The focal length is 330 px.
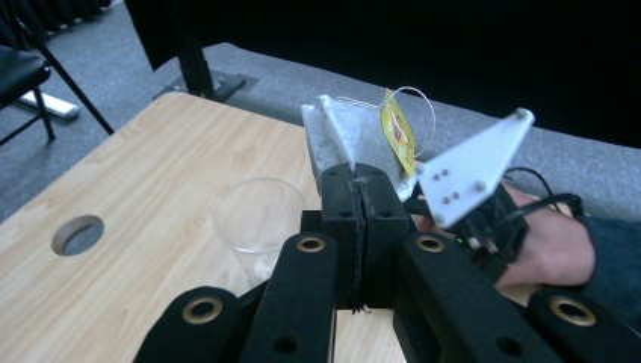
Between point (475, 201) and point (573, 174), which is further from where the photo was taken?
point (573, 174)

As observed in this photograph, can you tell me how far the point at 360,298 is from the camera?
0.087 meters

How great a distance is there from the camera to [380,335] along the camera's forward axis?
28.8 centimetres

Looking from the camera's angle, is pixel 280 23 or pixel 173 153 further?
pixel 280 23

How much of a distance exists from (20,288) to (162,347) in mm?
377

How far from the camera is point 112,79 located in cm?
165.3

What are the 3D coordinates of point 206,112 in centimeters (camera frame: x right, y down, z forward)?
(-16.6, -10.1, 47.7)

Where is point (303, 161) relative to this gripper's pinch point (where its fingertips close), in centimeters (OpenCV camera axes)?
(-3.2, -3.4, 30.2)

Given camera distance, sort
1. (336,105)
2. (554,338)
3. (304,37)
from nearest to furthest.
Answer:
(554,338) → (336,105) → (304,37)

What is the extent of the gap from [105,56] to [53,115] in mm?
503

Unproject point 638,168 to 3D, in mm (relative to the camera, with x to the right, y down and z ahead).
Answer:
(1232, -51, 1264)

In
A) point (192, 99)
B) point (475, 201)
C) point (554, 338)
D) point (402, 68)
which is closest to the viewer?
point (554, 338)

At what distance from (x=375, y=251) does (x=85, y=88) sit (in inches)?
78.11

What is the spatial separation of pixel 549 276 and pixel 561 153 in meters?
1.333

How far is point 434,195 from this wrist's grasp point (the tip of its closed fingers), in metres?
0.139

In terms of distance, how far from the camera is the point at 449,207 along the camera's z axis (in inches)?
8.72

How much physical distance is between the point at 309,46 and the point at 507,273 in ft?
3.730

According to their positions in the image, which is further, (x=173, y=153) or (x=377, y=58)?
(x=377, y=58)

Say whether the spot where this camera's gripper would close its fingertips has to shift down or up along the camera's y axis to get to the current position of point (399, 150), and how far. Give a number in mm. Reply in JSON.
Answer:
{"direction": "up", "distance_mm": 20}

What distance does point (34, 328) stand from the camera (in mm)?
287

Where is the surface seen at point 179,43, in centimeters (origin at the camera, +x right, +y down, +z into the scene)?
(-53.5, -52.4, 123.3)

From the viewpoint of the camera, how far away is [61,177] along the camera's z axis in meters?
0.397

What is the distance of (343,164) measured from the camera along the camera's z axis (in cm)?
12.4

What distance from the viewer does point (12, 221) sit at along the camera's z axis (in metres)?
0.358

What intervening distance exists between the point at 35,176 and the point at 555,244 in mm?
1632

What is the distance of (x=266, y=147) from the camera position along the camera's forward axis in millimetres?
431

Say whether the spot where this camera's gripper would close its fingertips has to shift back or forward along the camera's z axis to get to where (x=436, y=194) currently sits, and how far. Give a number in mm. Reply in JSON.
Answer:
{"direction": "forward", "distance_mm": 120}
